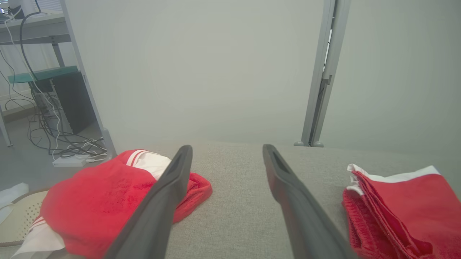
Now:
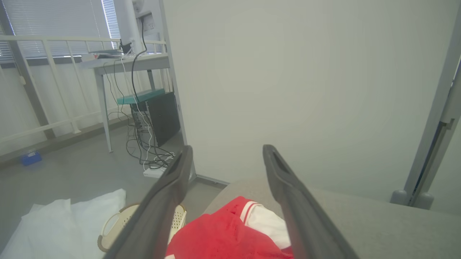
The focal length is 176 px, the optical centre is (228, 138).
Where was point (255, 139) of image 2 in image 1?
[174, 109]
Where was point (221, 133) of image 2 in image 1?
[138, 105]
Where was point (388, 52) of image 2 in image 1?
[278, 17]
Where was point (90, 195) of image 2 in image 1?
out of view
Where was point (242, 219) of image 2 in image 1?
[130, 164]
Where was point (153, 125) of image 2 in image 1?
[64, 109]
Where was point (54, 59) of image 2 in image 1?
out of view
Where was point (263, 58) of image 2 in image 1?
[171, 21]
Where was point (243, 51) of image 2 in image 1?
[149, 12]
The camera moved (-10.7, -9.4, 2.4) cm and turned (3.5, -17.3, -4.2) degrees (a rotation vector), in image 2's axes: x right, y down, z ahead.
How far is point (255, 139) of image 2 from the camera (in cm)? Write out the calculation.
Same point in image 1: (174, 109)
Lens distortion: small
With the camera's turn undone = (174, 109) rotated by (-3.5, 17.3, 4.2) degrees = (231, 119)
Parallax in x = 231 − 255 = -24 px
Pixels from centre = 231 − 228 = 3 px
Depth = (focal length × move right − pixels from centre × move ahead) / parallax = (176 × (-10.7) − 3 × 2.4) / (-24) = (-1883.2 − 7.2) / (-24) = -1890.4 / (-24) = 78.8 cm
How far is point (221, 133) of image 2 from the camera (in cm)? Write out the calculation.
Same point in image 1: (138, 105)
Lens distortion: small
With the camera's turn undone = (138, 105) rotated by (-3.5, 17.3, 4.2) degrees = (200, 115)
Parallax in x = 200 − 221 = -21 px
Pixels from centre = 200 − 228 = -28 px
Depth = (focal length × move right − pixels from centre × move ahead) / parallax = (176 × (-10.7) − (-28) × 2.4) / (-21) = (-1883.2 − (-67.2)) / (-21) = -1816 / (-21) = 86.5 cm
